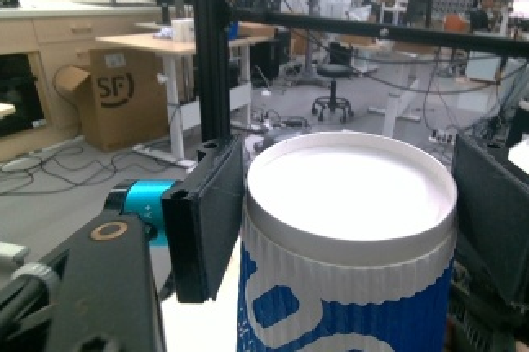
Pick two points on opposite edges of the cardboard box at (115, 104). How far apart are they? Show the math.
Real size ≈ 65.0 cm
Edges: (100, 49), (127, 146)
Size in pixels = √((127 - 100)² + (146 - 49)²) = 101 px
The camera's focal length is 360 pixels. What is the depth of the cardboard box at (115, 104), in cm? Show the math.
Distance = focal length · real size / size in pixels = 360 · 65.0 / 101 = 231.7 cm
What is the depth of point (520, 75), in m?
2.756
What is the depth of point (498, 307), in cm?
17.4
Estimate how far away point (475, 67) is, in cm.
369.3
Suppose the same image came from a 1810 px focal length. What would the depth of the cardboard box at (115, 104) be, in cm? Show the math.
Distance = focal length · real size / size in pixels = 1810 · 65.0 / 101 = 1164.9 cm
